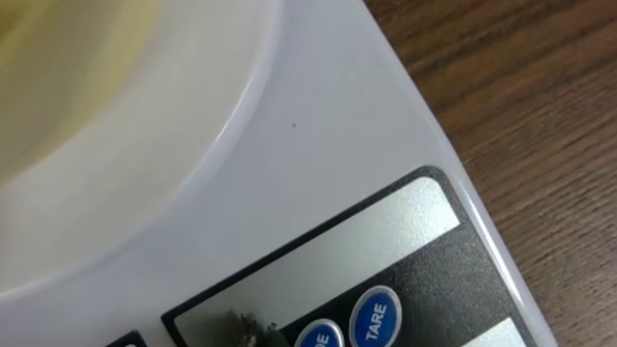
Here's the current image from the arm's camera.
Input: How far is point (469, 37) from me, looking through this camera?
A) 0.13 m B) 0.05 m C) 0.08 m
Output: A
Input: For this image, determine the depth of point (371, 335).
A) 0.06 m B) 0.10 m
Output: B
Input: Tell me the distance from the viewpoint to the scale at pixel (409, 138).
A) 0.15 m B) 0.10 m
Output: B
